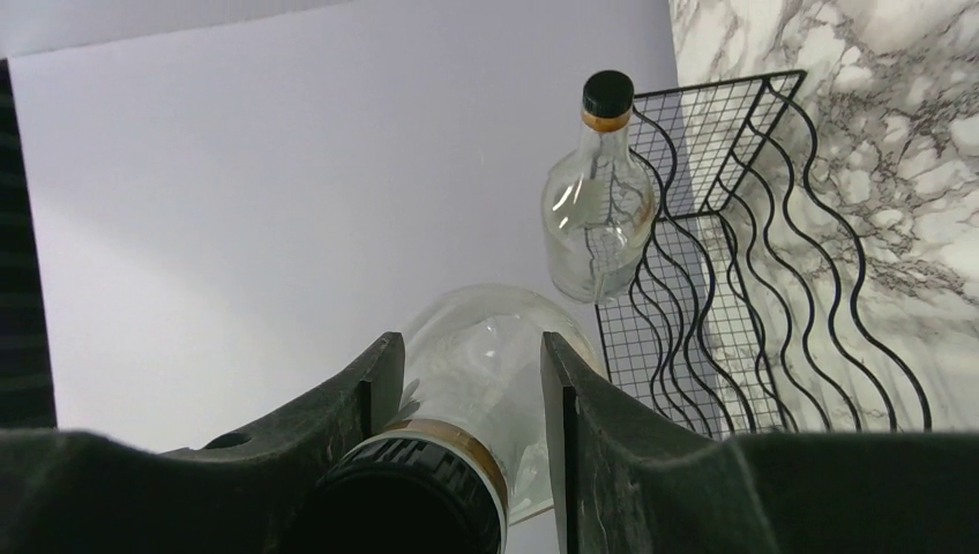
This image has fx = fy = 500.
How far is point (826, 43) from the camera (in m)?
0.334
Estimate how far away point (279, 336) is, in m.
0.694
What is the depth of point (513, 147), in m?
0.671
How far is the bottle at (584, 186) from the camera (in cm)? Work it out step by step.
True size ≈ 8.1 cm
Endpoints: (545, 186), (652, 186)
Apparent size = 652 − 545 = 107 px
Distance from the camera = focal length × true size / apparent size = 500 × 8.1 / 107 = 37.9 cm
